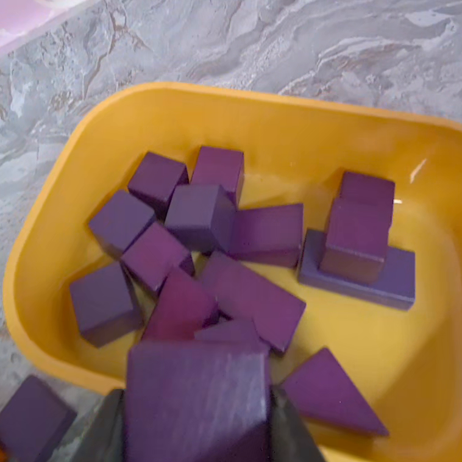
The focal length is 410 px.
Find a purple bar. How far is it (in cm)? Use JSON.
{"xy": [269, 228], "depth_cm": 24.3}
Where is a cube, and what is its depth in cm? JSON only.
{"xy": [28, 429], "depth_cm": 20.7}
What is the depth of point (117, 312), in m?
0.215
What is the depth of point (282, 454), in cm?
7.5
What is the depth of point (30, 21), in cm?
43.0
